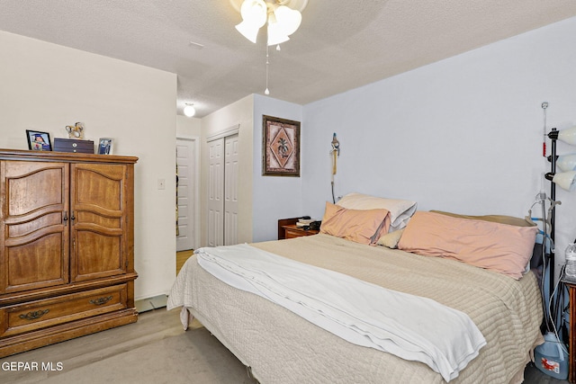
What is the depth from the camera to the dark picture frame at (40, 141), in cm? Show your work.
Edges: (27, 140), (51, 140)
Physical span across the view ≈ 19.7 cm
Apparent span = 51 - 27 = 24 px
Focal length ≈ 290 px
Distance = focal length * physical span / apparent span = 290 * 19.7 / 24 = 238.0 cm
